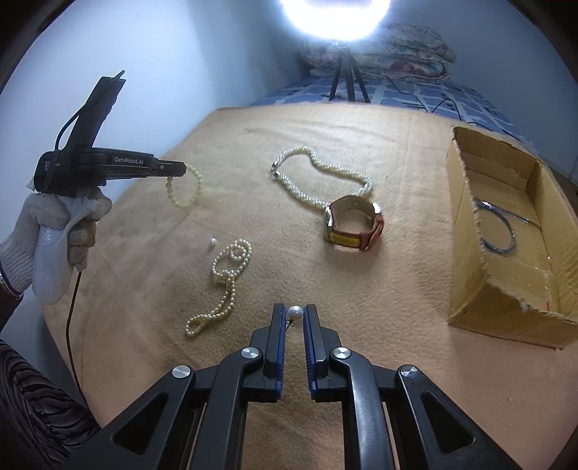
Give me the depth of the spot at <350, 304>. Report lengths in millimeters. approximately 165 millimeters
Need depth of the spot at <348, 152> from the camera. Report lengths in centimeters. approximately 30.3 centimeters
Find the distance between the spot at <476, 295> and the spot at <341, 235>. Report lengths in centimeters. approximately 12.0 centimeters
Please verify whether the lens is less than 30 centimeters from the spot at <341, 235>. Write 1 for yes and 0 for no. 1
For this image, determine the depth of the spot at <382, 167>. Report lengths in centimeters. approximately 26.7 centimeters
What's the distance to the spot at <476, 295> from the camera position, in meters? approximately 0.099 meters
